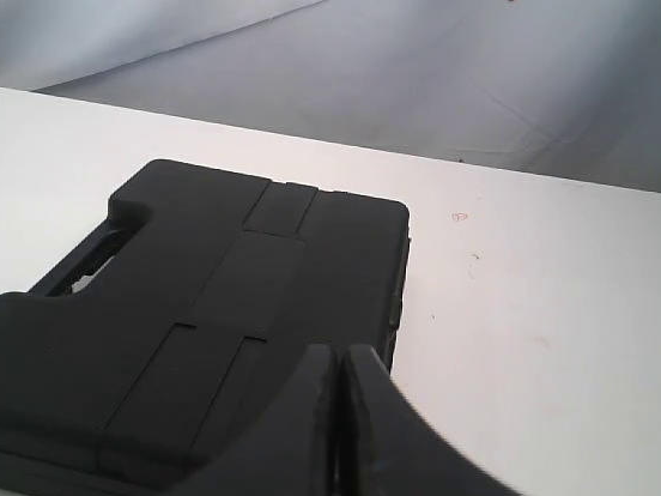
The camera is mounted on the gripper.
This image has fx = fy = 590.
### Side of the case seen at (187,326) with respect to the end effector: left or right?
Left.

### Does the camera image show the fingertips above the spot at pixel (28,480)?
Yes.

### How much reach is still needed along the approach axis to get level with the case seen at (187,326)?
169 mm.

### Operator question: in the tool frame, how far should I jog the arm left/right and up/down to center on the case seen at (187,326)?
Left 72 mm; down 66 mm.

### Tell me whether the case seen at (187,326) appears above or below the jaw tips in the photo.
Above.

